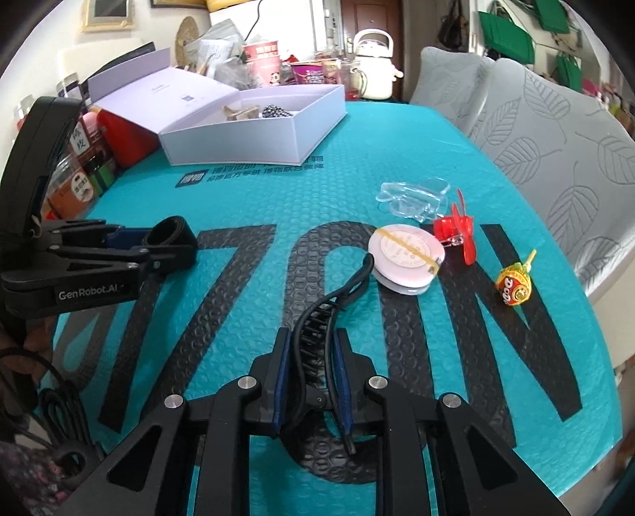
Checking: how far is the surface at (350, 189) from my camera right now?
A: 21 cm B: 4 cm C: 12 cm D: 7 cm
-> A
Depth ordering question: the surface at (308, 300) in front of the surface at (235, 397) relative to the camera?
A: No B: Yes
-> A
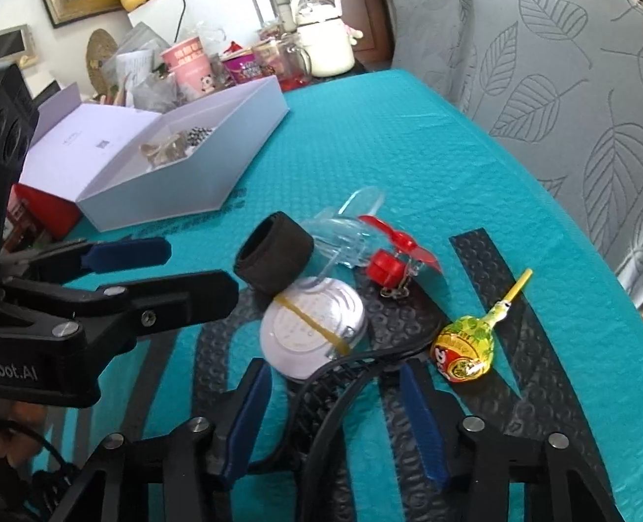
Checking: how far is the surface at (218, 232) from my camera right now?
A: 45 cm B: 23 cm C: 173 cm D: 89 cm
-> B
Depth ordering question: the surface at (91, 270) in front of the surface at (551, 466) relative to the camera?
A: No B: Yes
-> A
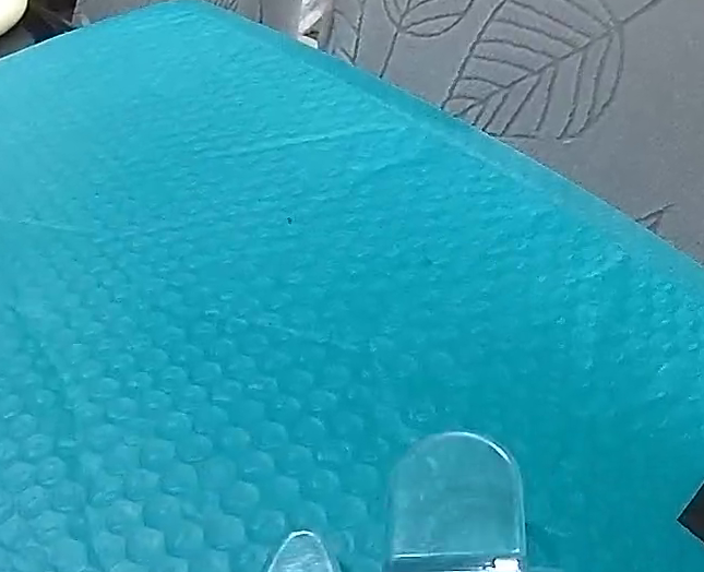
Checking: how far is the surface at (307, 533) from my camera right now?
A: 6 cm B: 57 cm C: 27 cm D: 13 cm
-> D
Depth ordering question: the surface at (243, 61) in front of the surface at (164, 512) relative to the camera?
A: Yes B: No
-> B
